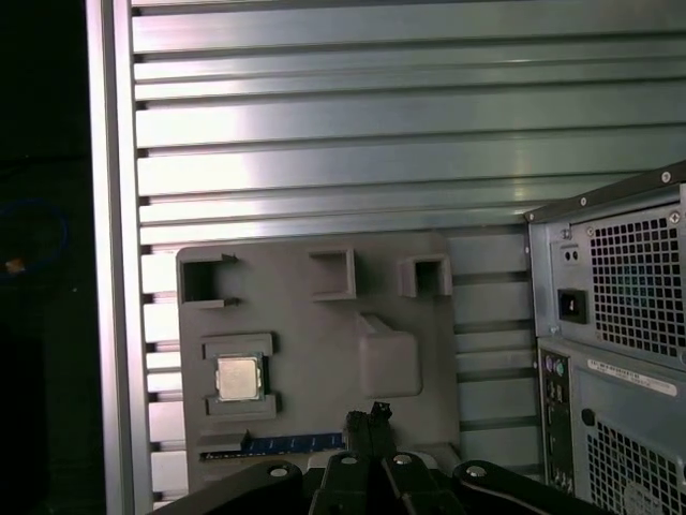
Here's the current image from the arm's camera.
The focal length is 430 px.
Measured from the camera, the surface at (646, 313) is 240 mm away.
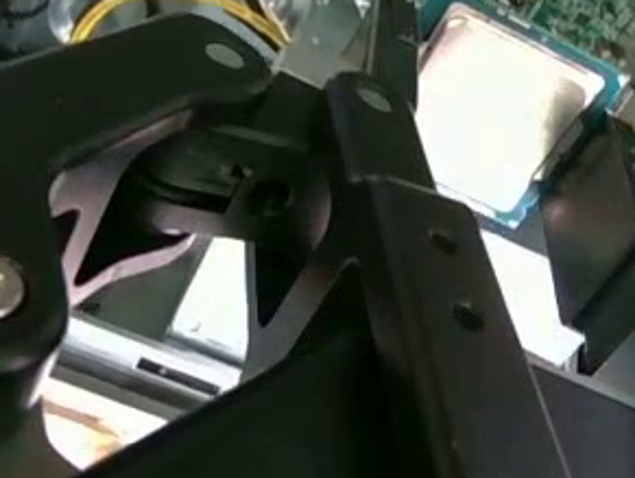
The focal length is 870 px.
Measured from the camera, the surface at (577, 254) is 139 mm away.
